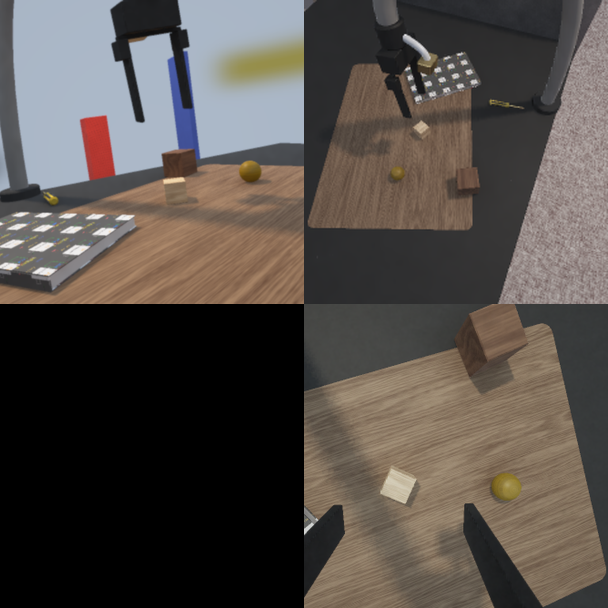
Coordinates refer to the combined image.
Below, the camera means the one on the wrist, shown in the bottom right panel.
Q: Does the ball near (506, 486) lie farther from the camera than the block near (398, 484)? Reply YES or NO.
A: YES.
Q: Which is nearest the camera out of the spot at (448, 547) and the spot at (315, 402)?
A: The spot at (315, 402).
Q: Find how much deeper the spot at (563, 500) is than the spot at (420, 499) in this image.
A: Approximately 8.1 cm.
